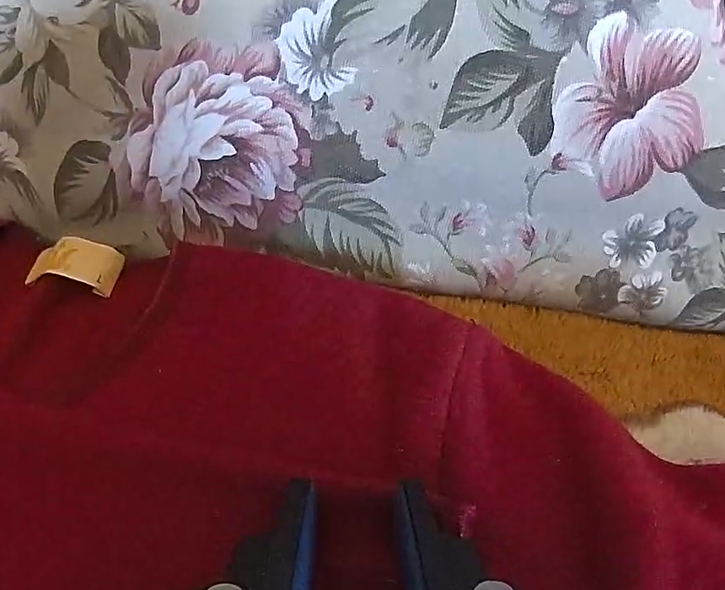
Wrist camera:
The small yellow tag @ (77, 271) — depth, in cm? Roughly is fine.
The depth is 18 centimetres.
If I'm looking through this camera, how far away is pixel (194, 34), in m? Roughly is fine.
Somewhere near 0.17 metres.
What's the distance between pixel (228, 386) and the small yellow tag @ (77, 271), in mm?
89 millimetres or so.
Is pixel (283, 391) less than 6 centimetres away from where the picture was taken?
no
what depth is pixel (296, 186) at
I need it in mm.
It's roughly 190 millimetres from the lens.
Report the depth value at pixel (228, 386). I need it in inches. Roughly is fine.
The depth is 5 inches.
